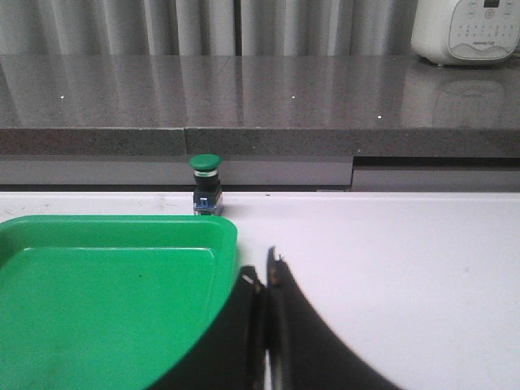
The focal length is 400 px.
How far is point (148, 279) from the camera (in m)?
0.395
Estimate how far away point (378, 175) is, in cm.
56.8
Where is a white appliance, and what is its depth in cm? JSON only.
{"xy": [456, 32], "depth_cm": 83.0}
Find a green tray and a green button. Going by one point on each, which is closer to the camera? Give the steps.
Green tray: at (109, 298), depth ≈ 37.2 cm
Green button: at (203, 162), depth ≈ 47.6 cm
Compare the depths: 37.2 < 47.6
Answer: green tray
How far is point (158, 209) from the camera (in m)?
0.527
